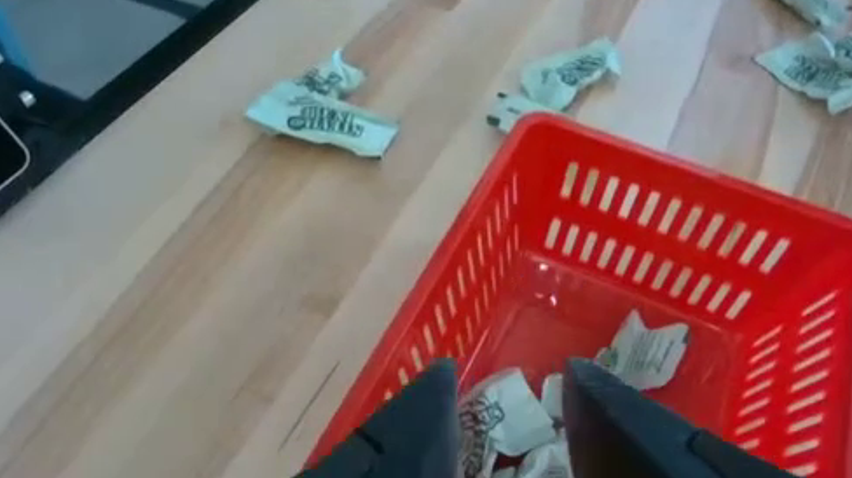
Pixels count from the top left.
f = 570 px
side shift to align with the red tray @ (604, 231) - 3.7 cm to the right
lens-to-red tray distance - 20.2 cm
